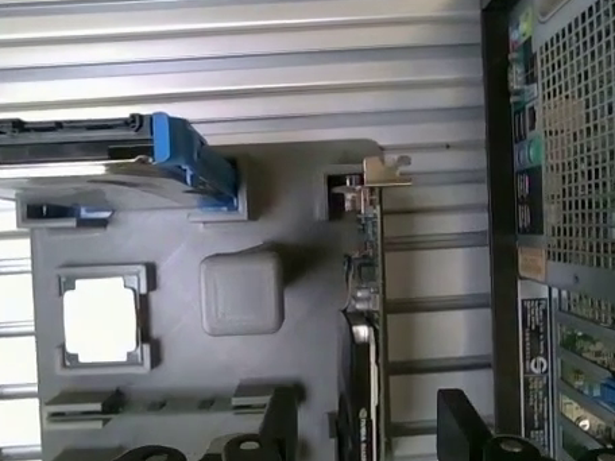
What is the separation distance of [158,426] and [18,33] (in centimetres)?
25.8

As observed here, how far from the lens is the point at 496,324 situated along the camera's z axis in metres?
0.314

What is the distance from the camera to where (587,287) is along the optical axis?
23.0 cm

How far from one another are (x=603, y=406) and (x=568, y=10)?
0.175m

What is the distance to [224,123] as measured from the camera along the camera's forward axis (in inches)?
13.21

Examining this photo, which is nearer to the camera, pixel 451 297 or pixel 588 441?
pixel 588 441

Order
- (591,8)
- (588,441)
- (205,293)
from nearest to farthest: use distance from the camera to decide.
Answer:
(205,293) < (591,8) < (588,441)

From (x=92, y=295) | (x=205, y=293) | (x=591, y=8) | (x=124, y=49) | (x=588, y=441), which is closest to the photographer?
(x=205, y=293)

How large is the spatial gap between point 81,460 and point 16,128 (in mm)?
217

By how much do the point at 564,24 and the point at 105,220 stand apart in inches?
10.68

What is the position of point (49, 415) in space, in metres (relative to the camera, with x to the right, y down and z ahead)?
(-0.146, 0.105, 0.303)

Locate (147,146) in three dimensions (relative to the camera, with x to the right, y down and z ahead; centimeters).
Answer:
(-5.3, -2.8, 17.8)

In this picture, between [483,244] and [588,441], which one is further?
[483,244]

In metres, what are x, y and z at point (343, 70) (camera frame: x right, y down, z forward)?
(0.022, -0.100, 0.332)

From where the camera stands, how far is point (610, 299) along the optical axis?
0.693ft

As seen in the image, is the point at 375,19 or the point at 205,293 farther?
the point at 375,19

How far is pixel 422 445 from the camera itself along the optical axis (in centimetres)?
33.1

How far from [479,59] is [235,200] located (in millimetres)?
176

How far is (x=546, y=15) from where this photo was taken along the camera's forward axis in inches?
10.17

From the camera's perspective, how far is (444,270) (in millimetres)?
331

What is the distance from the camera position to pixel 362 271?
0.861 ft

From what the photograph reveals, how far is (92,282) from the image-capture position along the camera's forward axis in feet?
1.035

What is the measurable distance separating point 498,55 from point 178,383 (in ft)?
0.904
